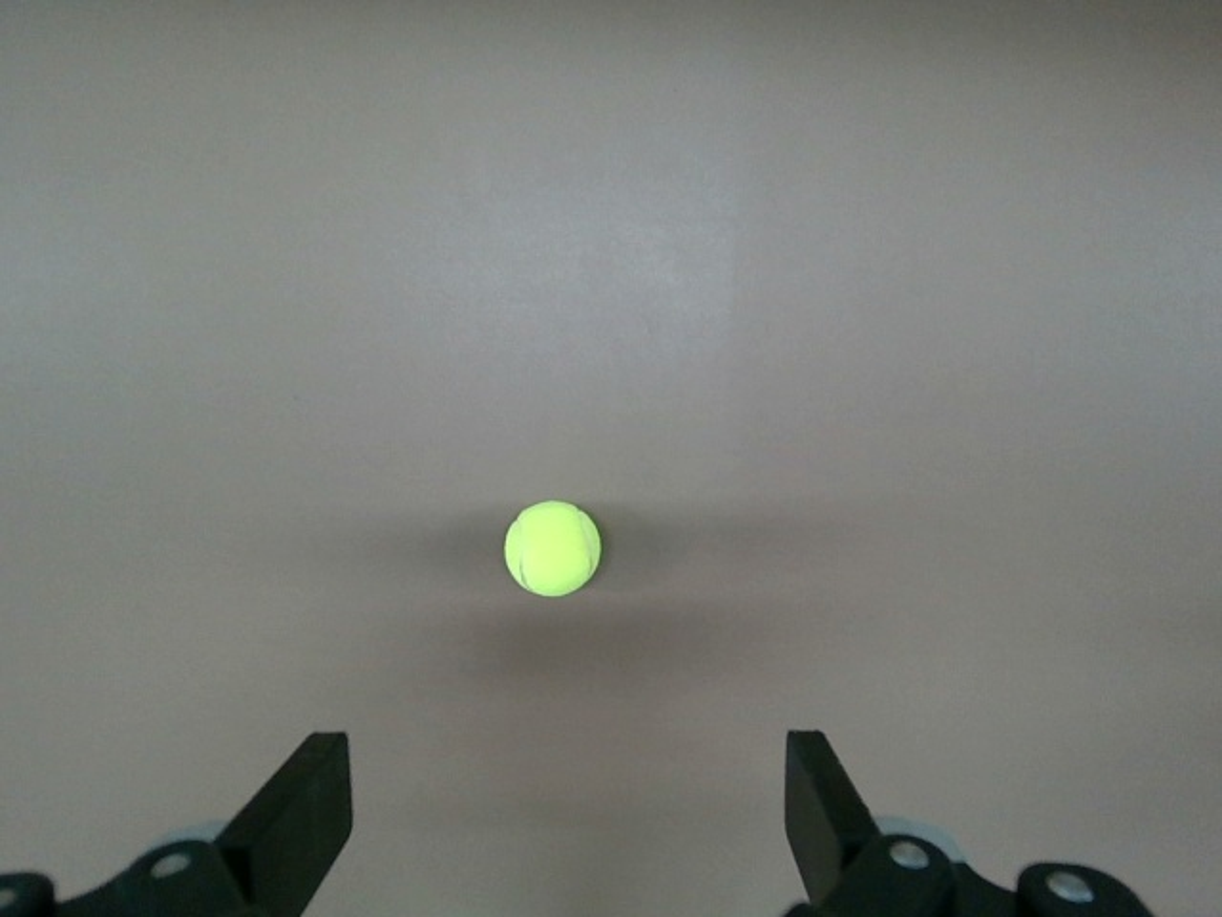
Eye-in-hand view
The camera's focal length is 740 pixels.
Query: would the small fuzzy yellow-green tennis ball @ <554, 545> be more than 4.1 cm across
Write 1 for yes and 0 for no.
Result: 1
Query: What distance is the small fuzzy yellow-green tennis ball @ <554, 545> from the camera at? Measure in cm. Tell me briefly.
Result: That's 47.4 cm.
